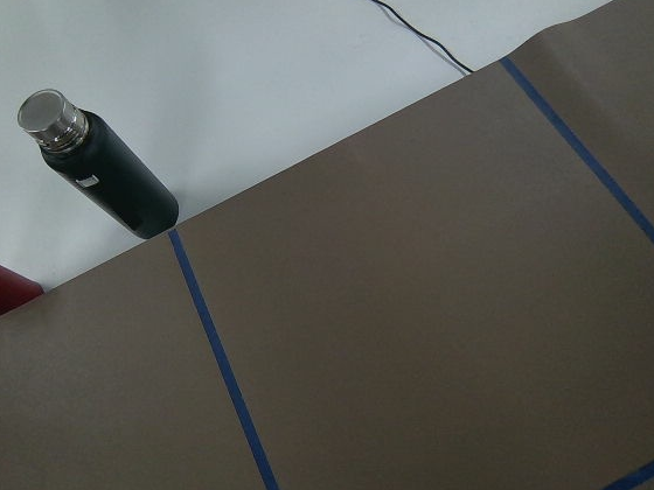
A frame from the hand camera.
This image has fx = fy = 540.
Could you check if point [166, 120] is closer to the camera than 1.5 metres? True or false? true
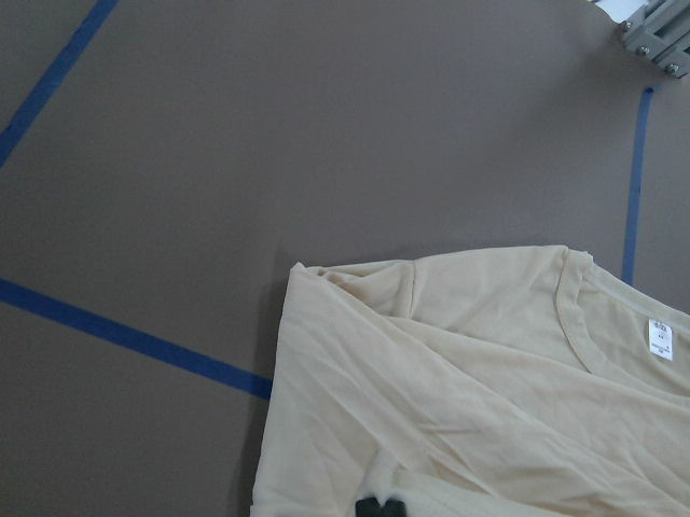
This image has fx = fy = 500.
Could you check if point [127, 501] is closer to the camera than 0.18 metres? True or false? false
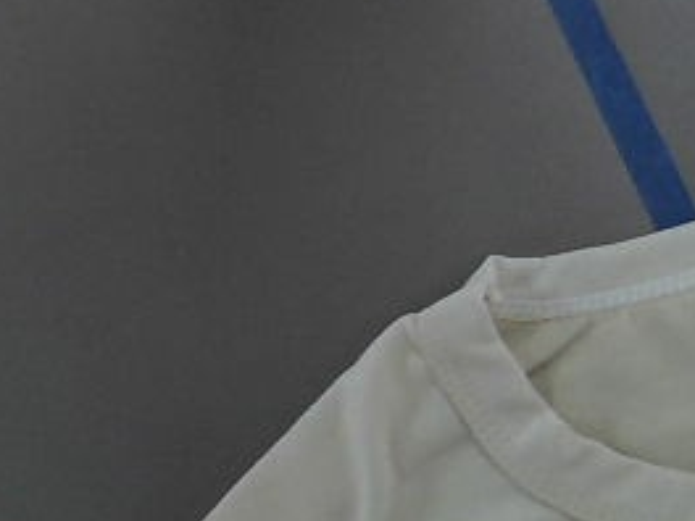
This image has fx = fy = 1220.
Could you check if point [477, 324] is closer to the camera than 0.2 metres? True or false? false
